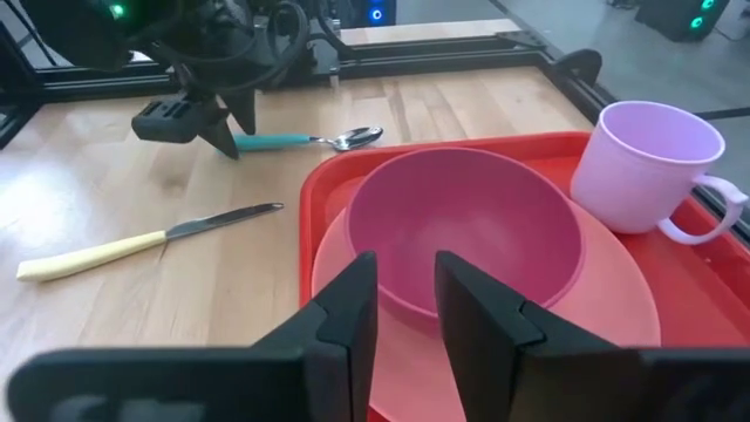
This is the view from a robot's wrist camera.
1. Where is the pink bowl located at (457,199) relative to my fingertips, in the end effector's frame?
Right by 5.2 centimetres, down by 3.8 centimetres, forward by 17.5 centimetres.
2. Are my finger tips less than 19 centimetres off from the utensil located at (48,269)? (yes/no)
No.
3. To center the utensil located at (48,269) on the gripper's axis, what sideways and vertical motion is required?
Left by 28.0 centimetres, down by 10.1 centimetres.
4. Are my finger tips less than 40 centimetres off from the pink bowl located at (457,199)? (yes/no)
Yes.
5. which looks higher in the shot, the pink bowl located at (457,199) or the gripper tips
The pink bowl located at (457,199).
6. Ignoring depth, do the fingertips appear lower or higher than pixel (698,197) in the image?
Lower.
